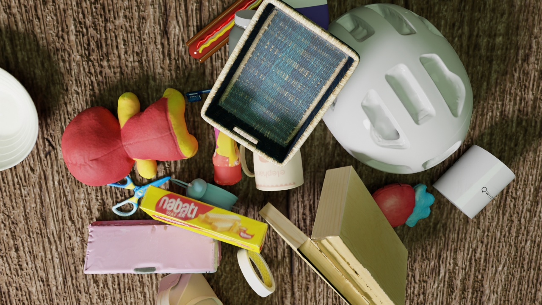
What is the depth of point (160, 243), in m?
0.646
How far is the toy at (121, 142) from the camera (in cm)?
63.0
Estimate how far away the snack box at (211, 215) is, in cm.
64.0
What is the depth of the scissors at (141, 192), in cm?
69.5
